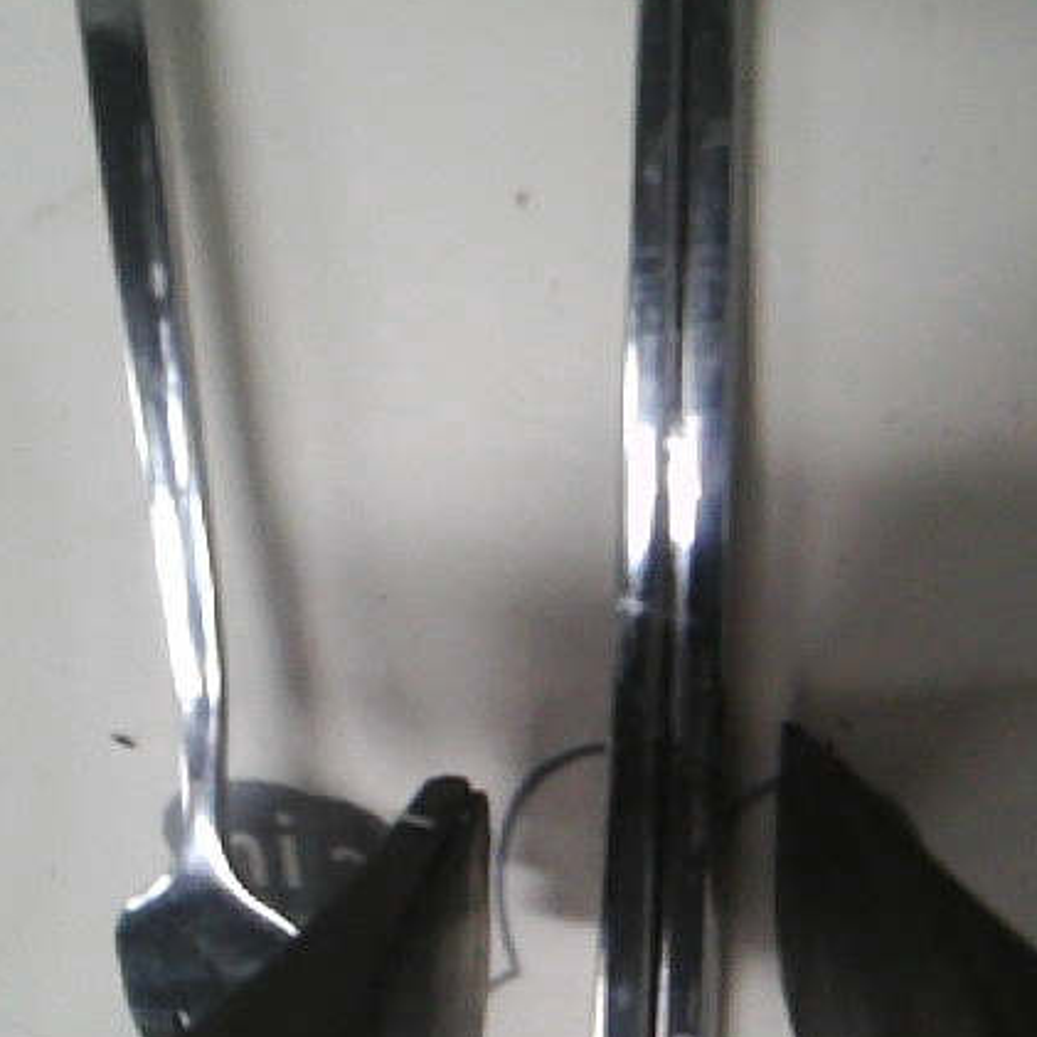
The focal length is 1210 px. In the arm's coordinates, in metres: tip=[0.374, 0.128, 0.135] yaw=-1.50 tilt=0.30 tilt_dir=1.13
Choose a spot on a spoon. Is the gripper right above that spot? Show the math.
Spoon: pixel (193, 934)
Going straight down, the gripper lands at: (673, 812)
Error right in the picture ≈ -0.051 m
Error up in the picture ≈ -0.014 m
Picture right, in the arm's axes = (cos(yaw), sin(yaw)) = (cos(-1.50), sin(-1.50)) = (0.071, -0.997)
Picture up, in the arm's axes = (-sin(yaw), cos(yaw)) = (0.997, 0.071)
Move = error right * picture right + error up * picture up = -0.051 * (0.071, -0.997) + (-0.014) * (0.997, 0.071) = (-0.018, 0.050) m
Target = tip + move = (0.374, 0.128) + (-0.018, 0.050) = (0.356, 0.178) m
Length of the move = sqrt((-0.018)^2 + 0.050^2) = 0.053 m
Lined up (within 0.02 m)? 0.053 >= 0.02, so no
